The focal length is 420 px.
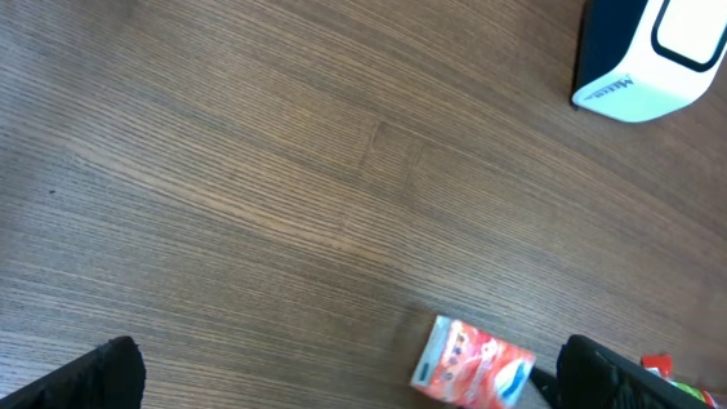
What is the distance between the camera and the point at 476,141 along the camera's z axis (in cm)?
32.1

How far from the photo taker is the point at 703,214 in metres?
0.416

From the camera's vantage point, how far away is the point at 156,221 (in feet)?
0.782

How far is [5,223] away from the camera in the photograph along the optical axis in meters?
0.212

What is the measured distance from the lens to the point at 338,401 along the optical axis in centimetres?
27.3

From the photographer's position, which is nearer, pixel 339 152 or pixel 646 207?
pixel 339 152

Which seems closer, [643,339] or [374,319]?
[374,319]

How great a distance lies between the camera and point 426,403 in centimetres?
29.6

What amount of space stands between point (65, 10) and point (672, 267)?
20.24 inches

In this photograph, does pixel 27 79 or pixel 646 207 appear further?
pixel 646 207

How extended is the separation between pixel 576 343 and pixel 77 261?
0.242 m

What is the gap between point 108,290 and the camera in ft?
0.747

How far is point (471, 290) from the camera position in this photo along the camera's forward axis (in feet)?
1.029

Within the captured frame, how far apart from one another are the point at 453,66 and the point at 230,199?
0.190 meters

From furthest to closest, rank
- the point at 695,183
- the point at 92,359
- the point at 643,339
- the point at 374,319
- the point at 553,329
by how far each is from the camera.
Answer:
the point at 695,183 → the point at 643,339 → the point at 553,329 → the point at 374,319 → the point at 92,359

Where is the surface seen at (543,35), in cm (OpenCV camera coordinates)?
(14.9, -14.0, 35.1)

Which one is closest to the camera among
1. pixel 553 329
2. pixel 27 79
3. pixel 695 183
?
pixel 27 79

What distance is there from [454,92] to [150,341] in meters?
0.263

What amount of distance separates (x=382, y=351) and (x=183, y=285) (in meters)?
0.137

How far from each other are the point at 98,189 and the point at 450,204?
0.227m

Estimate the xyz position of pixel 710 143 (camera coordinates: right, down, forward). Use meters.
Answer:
(0.348, -0.061, 0.424)

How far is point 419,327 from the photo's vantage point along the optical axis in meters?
0.297

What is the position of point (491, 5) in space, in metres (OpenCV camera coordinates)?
(0.101, -0.156, 0.333)
